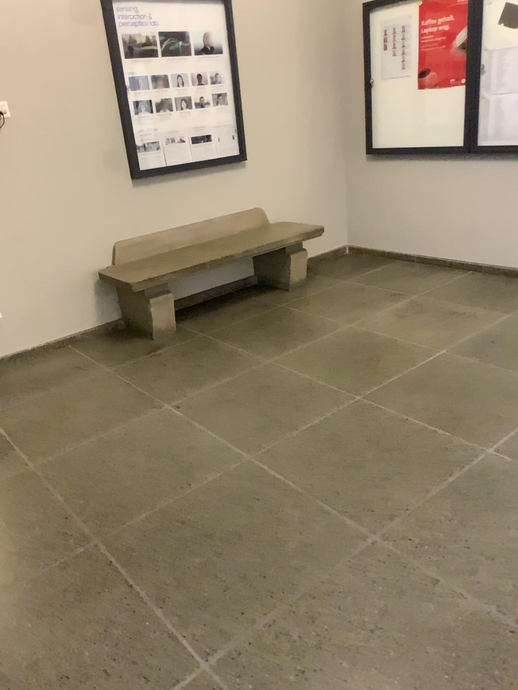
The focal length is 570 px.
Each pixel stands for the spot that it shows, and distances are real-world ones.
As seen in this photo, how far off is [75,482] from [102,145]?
2.32 m

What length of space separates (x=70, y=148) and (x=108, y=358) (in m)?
1.34

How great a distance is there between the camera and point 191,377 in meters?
3.18

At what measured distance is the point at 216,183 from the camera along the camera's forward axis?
14.3 feet

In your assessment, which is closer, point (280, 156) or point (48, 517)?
point (48, 517)

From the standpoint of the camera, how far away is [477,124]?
4.05 metres

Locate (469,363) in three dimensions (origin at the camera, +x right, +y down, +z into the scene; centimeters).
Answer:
(109, 14, 295)

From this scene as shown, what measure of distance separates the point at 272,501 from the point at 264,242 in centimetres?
242

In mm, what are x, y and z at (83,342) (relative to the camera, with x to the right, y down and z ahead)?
(-1170, 33, 3846)

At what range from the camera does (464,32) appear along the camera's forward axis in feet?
12.9

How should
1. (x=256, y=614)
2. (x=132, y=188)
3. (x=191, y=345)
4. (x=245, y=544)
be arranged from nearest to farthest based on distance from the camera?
(x=256, y=614) → (x=245, y=544) → (x=191, y=345) → (x=132, y=188)

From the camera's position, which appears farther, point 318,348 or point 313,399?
point 318,348

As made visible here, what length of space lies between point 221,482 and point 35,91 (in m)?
2.59

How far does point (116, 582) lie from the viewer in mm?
1815

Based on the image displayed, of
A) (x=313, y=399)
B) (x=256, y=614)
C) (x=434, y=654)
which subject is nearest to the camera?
(x=434, y=654)

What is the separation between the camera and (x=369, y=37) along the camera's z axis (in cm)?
445

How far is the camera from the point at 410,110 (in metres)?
4.43

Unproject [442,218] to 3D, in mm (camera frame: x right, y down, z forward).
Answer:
(1458, -941, 4516)

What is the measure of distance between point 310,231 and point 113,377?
193 centimetres

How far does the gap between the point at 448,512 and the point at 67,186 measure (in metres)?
2.95

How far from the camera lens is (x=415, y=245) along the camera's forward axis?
4793 millimetres

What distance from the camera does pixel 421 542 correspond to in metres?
1.85

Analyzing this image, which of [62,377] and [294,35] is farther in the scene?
[294,35]
